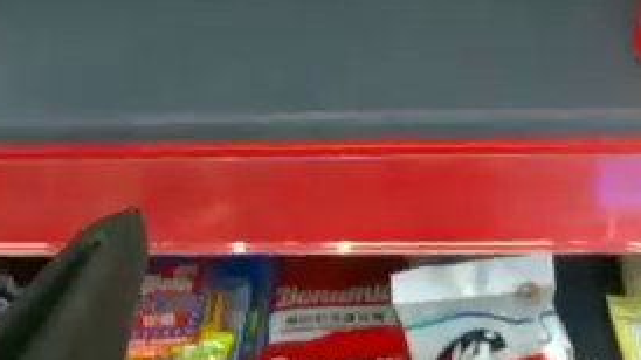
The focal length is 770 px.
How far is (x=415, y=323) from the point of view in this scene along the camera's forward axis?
24.80 inches

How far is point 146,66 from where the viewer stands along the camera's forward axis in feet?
0.999

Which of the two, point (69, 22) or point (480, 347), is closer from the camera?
point (69, 22)

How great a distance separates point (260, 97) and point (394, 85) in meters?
0.048

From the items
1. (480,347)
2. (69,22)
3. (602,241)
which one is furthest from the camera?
(480,347)

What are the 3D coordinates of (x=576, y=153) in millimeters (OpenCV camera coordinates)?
(84, -8, 248)

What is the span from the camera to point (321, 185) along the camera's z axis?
260 mm

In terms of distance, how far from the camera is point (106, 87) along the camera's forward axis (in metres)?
0.297

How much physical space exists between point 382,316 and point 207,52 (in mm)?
393

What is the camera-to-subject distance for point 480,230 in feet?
0.841

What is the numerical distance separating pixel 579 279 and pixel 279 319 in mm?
278

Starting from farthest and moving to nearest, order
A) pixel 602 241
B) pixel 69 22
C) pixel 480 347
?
pixel 480 347, pixel 69 22, pixel 602 241

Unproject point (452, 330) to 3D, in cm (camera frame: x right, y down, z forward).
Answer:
(10.9, 12.5, 62.0)

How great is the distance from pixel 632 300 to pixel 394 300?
211 millimetres

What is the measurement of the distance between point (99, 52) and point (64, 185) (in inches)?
2.68

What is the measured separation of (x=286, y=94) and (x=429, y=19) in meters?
0.070

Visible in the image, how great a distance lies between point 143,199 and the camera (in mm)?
268

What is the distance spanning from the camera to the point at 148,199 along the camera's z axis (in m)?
0.268

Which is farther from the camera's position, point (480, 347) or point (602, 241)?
point (480, 347)

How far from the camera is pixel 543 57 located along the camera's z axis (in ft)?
0.930

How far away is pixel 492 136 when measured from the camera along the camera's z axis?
0.260 m

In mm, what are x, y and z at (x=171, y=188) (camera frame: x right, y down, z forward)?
(-50, 4, 266)

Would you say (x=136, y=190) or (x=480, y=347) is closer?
(x=136, y=190)
